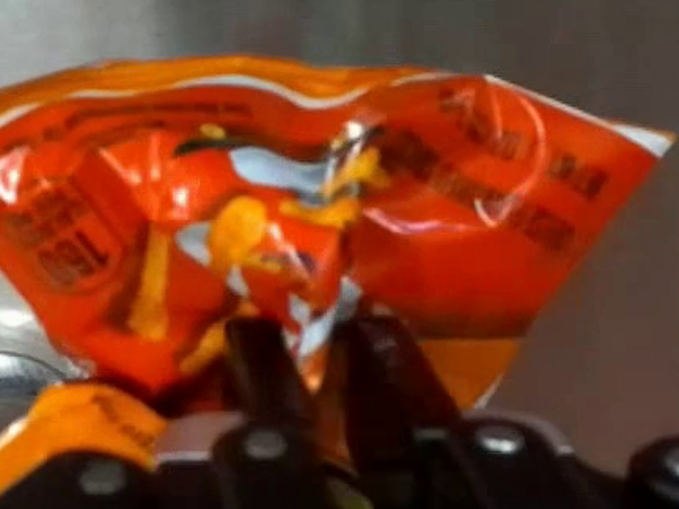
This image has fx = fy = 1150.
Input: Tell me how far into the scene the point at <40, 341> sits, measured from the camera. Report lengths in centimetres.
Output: 24.2 centimetres.
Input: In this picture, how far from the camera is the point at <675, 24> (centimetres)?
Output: 21.2 centimetres.
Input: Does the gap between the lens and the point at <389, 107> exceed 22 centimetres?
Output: No.
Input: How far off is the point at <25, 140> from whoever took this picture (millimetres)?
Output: 153 millimetres.
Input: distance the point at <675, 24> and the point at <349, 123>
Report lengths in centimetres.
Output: 8.1 centimetres.
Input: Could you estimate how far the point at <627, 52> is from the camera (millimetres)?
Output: 215 millimetres.
